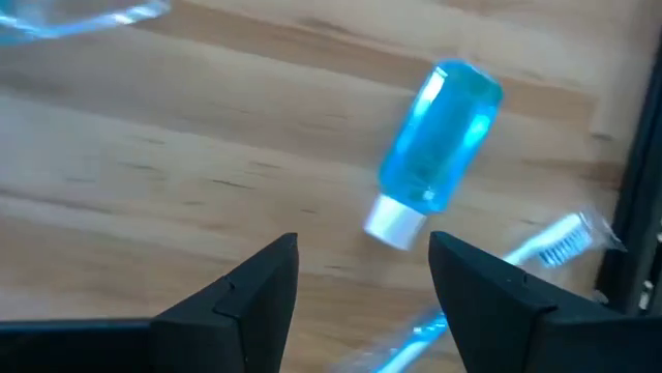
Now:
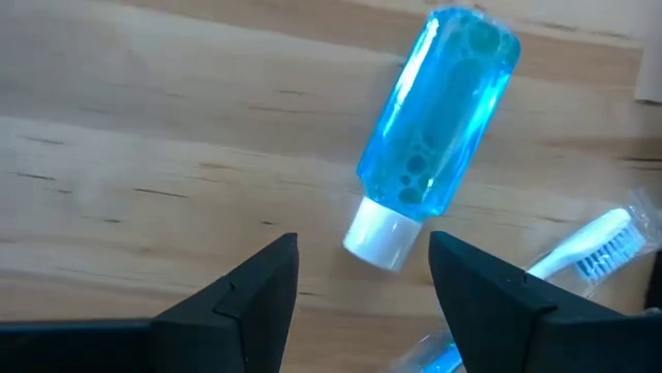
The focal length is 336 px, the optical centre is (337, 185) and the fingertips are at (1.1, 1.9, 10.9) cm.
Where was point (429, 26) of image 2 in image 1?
[436, 71]
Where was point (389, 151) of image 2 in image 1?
[403, 163]
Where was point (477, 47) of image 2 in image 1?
[470, 90]
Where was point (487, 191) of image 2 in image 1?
[476, 195]
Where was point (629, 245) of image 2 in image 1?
[580, 242]
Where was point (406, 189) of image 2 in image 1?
[416, 191]
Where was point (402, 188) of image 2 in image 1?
[413, 189]
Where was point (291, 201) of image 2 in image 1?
[327, 195]
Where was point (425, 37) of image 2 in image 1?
[432, 79]
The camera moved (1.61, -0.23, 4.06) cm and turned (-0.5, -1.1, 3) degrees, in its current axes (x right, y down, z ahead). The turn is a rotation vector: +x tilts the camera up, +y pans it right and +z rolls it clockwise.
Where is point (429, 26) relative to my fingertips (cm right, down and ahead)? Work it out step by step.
Match in image 1: (436, 71)
Lens distortion: small
With the camera's turn undone = (436, 71) rotated by (0.5, 1.1, -3) degrees = (437, 62)
Disparity in y = 62 - 26 = 36 px
Pixels from centre = 62 - 185 = -123 px
Depth = (focal length * move down - pixels from centre * move ahead) / disparity = (336 * (-0.23) - (-123) * 4.06) / 36 = (-77.28 - (-499.38)) / 36 = 422.1 / 36 = 11.7 cm
Right of the camera = (x - centre x) * depth / focal length = (429 - 337) * 11.7 / 336 = 3.2 cm
Down from the camera = (y - centre y) * depth / focal length = (26 - 185) * 11.7 / 336 = -5.5 cm
Offset = (right, down, depth) - fingertips = (3.2, -5.5, 11.7) - (1.1, 1.9, 10.9) = (2.1, -7.4, 0.8) cm
Would the fingertips close on that exact spot? no
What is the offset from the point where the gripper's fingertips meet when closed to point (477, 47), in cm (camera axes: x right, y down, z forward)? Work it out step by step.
Match in image 1: (470, 90)
Lens distortion: small
With the camera's turn undone = (470, 90) rotated by (0.5, 1.1, -3) degrees = (473, 79)
Disparity in y = 79 - 47 = 32 px
Pixels from centre = 79 - 185 = -106 px
Depth = (focal length * move down - pixels from centre * move ahead) / disparity = (336 * (-0.23) - (-106) * 4.06) / 32 = (-77.28 - (-430.36)) / 32 = 353.08 / 32 = 11.0 cm
Right of the camera = (x - centre x) * depth / focal length = (477 - 337) * 11.0 / 336 = 4.6 cm
Down from the camera = (y - centre y) * depth / focal length = (47 - 185) * 11.0 / 336 = -4.5 cm
Offset = (right, down, depth) - fingertips = (4.6, -4.5, 11.0) - (1.1, 1.9, 10.9) = (3.5, -6.4, 0.1) cm
Would the fingertips close on that exact spot? no
